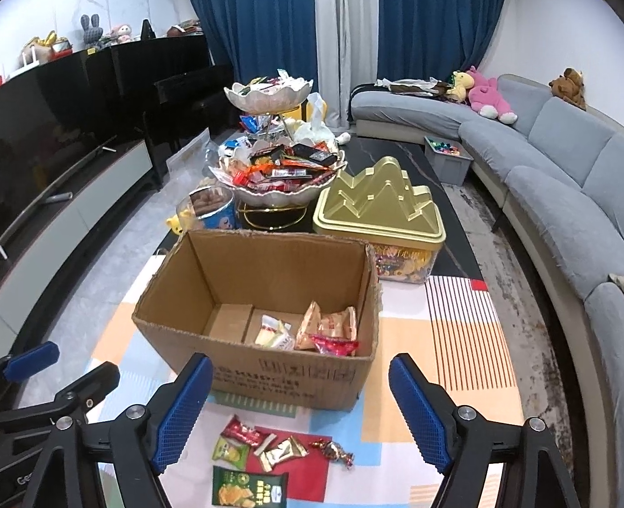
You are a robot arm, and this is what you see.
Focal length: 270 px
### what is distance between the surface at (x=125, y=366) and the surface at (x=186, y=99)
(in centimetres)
Approx. 183.8 cm

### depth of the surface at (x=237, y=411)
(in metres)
Approx. 0.297 m

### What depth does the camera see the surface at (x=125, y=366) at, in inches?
Approx. 13.1 in

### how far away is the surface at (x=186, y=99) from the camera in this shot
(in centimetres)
Approx. 154.4 cm

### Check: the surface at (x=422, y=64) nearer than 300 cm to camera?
Yep

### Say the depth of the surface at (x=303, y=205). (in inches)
Approx. 20.4 in

